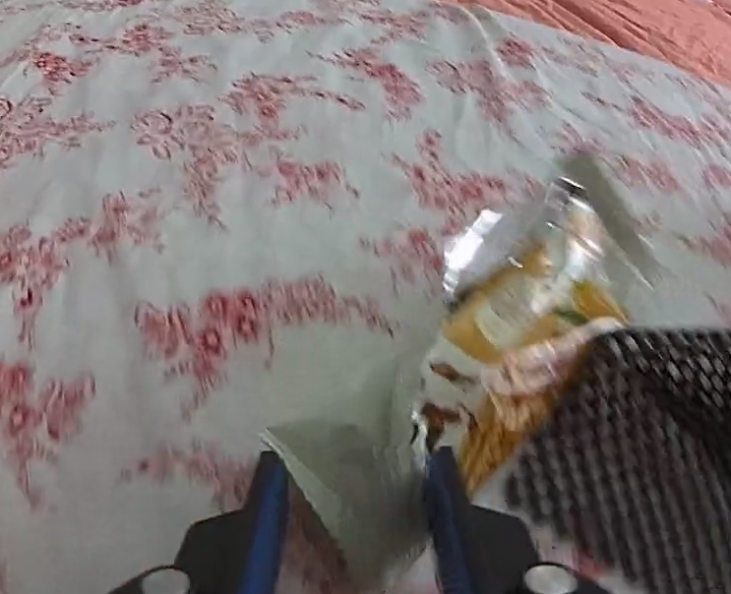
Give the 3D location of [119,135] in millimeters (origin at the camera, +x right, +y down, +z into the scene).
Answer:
(-95, -64, 217)

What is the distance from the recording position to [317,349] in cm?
16.4

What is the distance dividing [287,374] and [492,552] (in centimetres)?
8.5

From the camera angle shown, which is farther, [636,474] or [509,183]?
[509,183]

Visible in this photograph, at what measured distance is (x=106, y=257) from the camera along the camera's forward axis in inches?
6.83

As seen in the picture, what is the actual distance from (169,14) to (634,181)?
0.262 metres

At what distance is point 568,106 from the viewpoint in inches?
11.66

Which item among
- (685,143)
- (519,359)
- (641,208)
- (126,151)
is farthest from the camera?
(685,143)

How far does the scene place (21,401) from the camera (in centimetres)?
13.6

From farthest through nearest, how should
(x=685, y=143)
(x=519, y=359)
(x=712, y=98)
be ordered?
(x=712, y=98) > (x=685, y=143) > (x=519, y=359)

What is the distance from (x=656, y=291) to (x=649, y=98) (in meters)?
0.185

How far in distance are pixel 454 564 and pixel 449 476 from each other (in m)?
0.022

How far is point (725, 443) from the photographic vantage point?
0.159 m

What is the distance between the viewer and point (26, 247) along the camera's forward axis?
0.170m

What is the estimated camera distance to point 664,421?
0.163 m

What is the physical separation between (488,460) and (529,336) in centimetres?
3.4

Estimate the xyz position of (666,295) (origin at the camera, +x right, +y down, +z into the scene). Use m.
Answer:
(0.112, -0.002, 0.206)

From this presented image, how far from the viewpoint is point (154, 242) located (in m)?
0.181

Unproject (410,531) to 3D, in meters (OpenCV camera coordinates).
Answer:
(0.010, 0.049, 0.120)

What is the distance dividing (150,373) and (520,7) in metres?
1.278

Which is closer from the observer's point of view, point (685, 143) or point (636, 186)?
point (636, 186)

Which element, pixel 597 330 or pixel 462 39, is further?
pixel 462 39

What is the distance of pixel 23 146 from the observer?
0.676 feet
